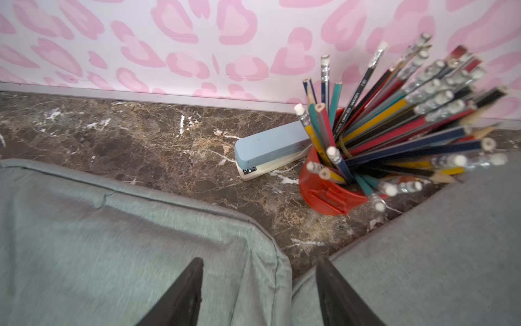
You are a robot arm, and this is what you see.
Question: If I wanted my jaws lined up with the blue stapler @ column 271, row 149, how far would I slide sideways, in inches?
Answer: Right: 0.6 inches.

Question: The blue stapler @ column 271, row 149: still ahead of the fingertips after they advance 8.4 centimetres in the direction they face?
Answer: Yes.

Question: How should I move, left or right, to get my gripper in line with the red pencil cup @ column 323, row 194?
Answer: Right.

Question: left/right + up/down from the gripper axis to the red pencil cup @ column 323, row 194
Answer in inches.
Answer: Right: 2.7 inches; down: 1.1 inches.

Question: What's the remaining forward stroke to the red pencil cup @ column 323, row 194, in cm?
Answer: 10.0 centimetres.

